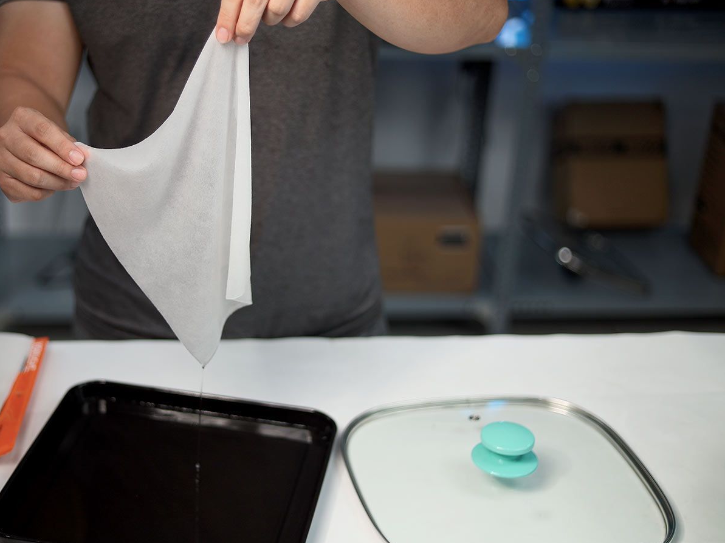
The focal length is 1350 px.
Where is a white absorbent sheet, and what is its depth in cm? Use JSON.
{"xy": [185, 201], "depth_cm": 139.9}
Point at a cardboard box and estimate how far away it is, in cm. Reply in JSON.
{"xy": [610, 165], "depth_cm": 321.6}
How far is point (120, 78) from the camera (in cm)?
170.9
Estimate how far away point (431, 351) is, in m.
1.677
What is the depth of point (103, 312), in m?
1.819
